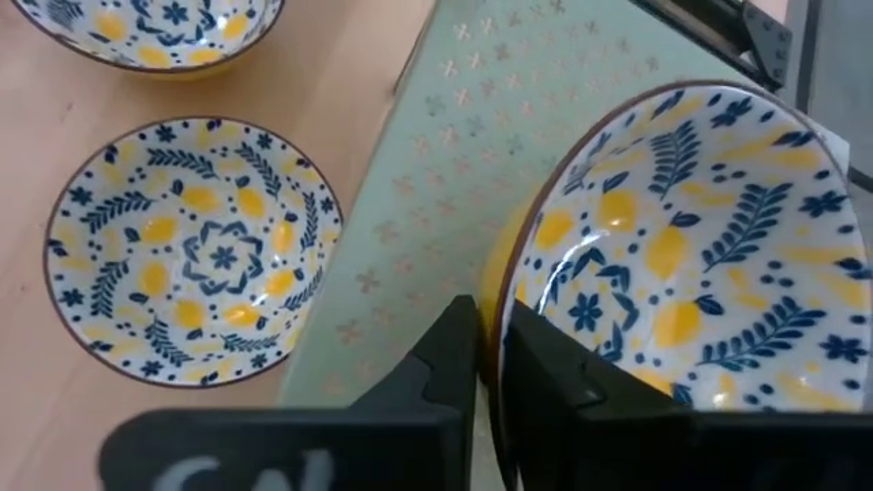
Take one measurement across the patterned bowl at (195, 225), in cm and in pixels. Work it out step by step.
Actual size: about 12.1 cm
Opposite edges: (137, 379), (233, 120)
Size in pixels = sqrt((233 - 137)^2 + (379 - 120)^2) = 276 px
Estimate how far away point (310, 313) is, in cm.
13.0
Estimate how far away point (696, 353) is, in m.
0.152
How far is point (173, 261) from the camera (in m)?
0.229
